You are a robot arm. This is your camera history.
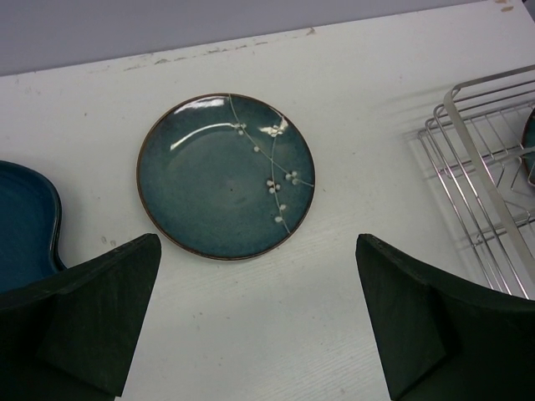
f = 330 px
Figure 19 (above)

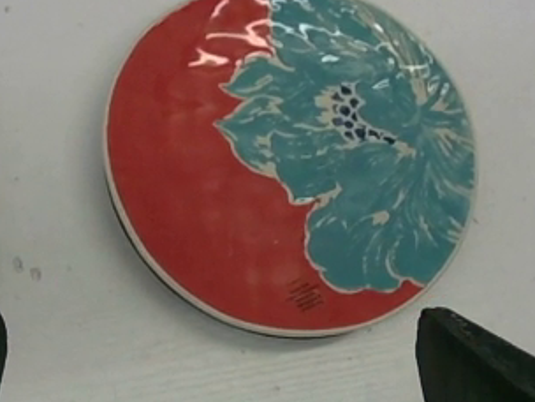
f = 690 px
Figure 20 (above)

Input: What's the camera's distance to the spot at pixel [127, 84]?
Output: 14.9 inches.
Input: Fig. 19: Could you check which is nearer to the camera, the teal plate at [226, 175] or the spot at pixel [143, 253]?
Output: The spot at pixel [143, 253].
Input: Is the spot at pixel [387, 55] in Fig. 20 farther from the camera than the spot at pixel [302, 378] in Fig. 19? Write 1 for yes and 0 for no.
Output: 1
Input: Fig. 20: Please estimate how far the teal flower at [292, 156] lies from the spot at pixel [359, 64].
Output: 2.9 inches.
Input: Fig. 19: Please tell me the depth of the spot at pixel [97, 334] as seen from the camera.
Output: 3.8 inches.
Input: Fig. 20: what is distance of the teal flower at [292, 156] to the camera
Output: 15.6 inches.
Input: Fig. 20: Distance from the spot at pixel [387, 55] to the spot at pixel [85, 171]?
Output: 7.6 inches.
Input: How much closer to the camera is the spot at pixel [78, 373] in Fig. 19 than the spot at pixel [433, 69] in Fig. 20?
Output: 13.1 inches.
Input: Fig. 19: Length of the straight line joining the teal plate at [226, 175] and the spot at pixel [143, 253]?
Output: 10.7 inches.
